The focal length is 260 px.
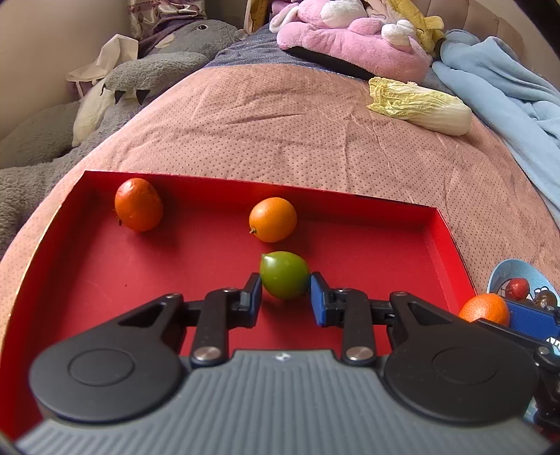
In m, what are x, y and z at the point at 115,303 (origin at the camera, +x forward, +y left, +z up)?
(0.143, 0.115, -0.060)

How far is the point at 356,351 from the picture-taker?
0.197 feet

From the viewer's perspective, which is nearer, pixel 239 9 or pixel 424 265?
pixel 424 265

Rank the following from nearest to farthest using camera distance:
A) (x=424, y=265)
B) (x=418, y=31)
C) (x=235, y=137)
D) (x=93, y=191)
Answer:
(x=93, y=191) → (x=424, y=265) → (x=235, y=137) → (x=418, y=31)

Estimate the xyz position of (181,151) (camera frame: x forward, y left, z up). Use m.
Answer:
(0.255, 0.108, 0.067)

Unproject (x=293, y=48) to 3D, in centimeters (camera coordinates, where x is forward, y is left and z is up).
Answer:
(50.4, -2.2, 37.8)

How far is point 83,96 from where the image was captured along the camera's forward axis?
2.554 feet

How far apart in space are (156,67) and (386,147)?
2.172 ft

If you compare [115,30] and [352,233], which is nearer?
[352,233]

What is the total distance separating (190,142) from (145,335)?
245 mm

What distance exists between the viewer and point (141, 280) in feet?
0.524

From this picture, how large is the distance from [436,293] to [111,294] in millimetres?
261

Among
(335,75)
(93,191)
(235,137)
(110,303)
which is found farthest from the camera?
(335,75)

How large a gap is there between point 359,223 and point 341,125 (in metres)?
0.171

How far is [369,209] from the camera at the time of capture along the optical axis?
0.721ft

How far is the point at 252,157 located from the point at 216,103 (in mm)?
122

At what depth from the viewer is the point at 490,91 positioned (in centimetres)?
48.3

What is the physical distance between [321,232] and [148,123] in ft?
0.819

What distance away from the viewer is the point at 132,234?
181mm

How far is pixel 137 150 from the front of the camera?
249 millimetres

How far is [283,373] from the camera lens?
0.054m

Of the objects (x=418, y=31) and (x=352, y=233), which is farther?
(x=418, y=31)

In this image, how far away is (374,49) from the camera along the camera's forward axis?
0.426 meters
